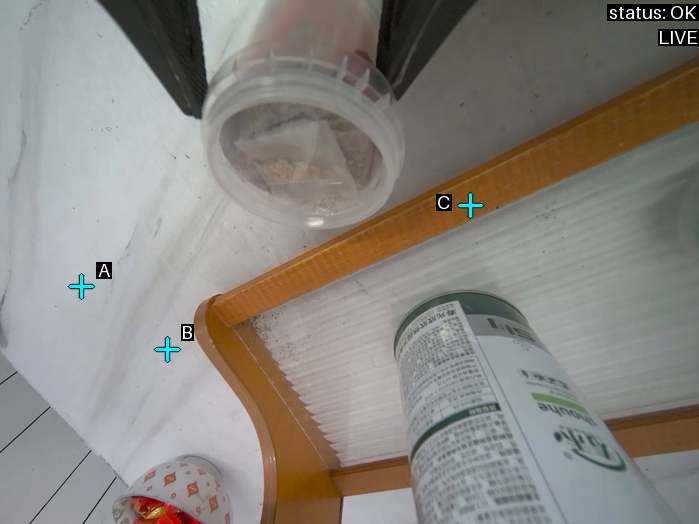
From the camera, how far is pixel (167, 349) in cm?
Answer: 22.4 centimeters
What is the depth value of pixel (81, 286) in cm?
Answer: 21.0 centimeters
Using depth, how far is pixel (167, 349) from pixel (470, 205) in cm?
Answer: 23.7 centimeters
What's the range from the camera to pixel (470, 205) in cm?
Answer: 14.2 centimeters
